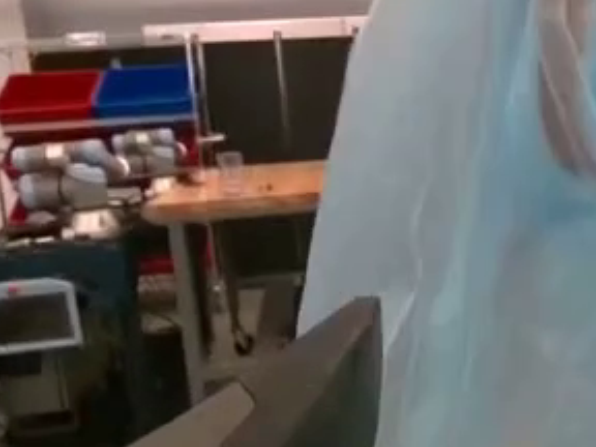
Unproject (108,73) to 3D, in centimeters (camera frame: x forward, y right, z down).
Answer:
(415.2, -106.1, -87.2)

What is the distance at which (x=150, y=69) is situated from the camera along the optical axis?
4154 millimetres

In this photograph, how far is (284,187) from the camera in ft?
8.221

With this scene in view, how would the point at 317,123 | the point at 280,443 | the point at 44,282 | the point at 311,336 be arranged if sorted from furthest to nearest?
1. the point at 317,123
2. the point at 44,282
3. the point at 311,336
4. the point at 280,443

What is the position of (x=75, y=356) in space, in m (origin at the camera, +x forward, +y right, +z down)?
(2.580, -0.759, 0.469)

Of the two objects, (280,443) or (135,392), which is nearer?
(280,443)

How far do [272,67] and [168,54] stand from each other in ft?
2.099

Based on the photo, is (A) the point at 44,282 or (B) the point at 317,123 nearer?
(A) the point at 44,282

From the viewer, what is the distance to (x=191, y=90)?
13.441 ft

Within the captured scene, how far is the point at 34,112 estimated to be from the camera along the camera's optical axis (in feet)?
13.259

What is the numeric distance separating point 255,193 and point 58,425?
112.3 cm

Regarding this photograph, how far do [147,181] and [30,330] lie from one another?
0.902 metres

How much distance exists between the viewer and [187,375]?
2801 mm

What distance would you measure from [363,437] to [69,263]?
240.1 cm

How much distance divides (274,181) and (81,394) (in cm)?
104.9

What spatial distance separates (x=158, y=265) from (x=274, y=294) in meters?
0.874

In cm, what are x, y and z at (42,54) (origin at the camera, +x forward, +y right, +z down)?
(453.0, -154.3, -105.3)

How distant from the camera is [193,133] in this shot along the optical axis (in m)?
3.975

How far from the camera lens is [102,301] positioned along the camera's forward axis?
95.46 inches

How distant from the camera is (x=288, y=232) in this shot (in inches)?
140.80

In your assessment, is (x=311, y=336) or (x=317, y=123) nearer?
(x=311, y=336)

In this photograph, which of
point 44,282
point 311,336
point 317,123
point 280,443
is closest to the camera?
point 280,443

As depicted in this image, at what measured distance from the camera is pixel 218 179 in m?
2.926
